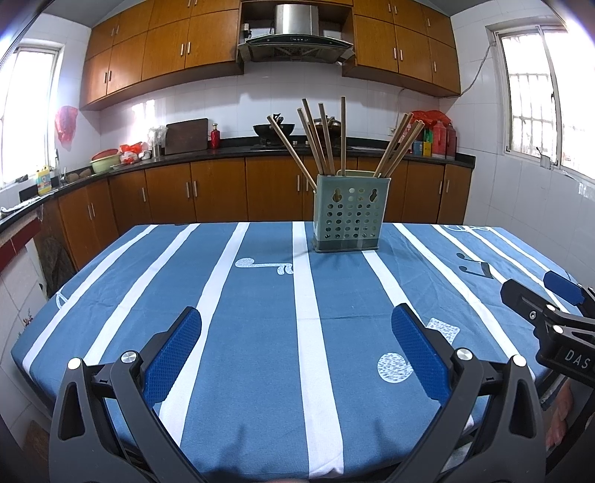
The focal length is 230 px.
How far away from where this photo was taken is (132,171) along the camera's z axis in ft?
4.250

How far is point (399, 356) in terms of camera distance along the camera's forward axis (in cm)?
20.5

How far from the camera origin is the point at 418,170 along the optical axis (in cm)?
152.3

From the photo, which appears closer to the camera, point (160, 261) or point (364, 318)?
point (364, 318)

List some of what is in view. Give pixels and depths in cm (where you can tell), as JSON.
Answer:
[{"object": "green perforated utensil holder", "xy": [350, 216], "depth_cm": 39.7}, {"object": "wok", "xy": [270, 133]}]

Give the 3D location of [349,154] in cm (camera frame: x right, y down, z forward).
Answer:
(35.7, -58.4, 144.5)

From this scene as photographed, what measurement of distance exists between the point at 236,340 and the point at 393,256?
0.317 meters

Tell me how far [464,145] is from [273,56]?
6.153ft

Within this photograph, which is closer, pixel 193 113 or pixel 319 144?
pixel 319 144

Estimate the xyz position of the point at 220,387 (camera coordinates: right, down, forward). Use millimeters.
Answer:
(-71, 136, 174)

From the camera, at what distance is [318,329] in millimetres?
249

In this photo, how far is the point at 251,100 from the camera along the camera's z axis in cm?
169.4

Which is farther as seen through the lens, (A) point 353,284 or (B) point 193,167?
(B) point 193,167

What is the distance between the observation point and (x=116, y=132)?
1.599 m

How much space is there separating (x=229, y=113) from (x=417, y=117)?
1.740 meters

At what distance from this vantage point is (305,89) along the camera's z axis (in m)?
1.698

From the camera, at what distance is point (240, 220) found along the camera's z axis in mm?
1564

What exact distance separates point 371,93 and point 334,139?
0.714 metres
